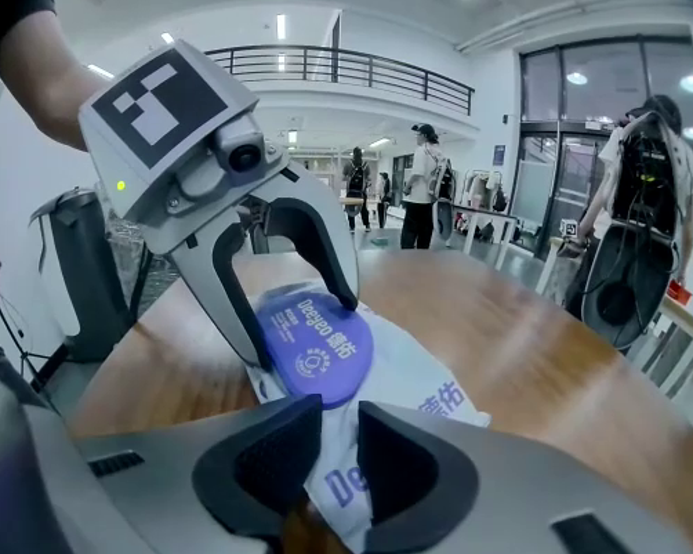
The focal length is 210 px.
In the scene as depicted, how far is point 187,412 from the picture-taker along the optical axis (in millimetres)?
103

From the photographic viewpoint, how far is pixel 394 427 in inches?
2.80

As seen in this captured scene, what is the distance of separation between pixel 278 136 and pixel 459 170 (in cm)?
390.5

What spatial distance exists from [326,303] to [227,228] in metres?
0.088

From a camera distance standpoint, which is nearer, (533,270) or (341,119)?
(533,270)

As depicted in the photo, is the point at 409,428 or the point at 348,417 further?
the point at 348,417

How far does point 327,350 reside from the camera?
0.131 meters

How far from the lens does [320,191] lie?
14.0 centimetres

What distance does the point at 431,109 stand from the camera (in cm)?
315.9

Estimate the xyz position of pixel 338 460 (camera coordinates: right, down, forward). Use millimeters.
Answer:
(-4, 103, 92)

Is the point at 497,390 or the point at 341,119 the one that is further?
the point at 341,119

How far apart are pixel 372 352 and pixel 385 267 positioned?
9.42 inches

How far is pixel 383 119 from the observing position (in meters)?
3.346

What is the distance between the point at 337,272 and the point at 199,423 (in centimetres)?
11.4

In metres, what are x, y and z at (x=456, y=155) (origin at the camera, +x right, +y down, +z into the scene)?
(2.411, -2.748, 4.062)

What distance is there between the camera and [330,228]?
0.142m

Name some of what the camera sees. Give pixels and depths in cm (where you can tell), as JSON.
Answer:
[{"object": "lid", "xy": [312, 341], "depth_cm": 13.5}, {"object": "person", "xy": [427, 180]}, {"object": "pack", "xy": [347, 478], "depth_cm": 8.5}]

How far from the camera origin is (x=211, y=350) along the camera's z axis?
0.513ft
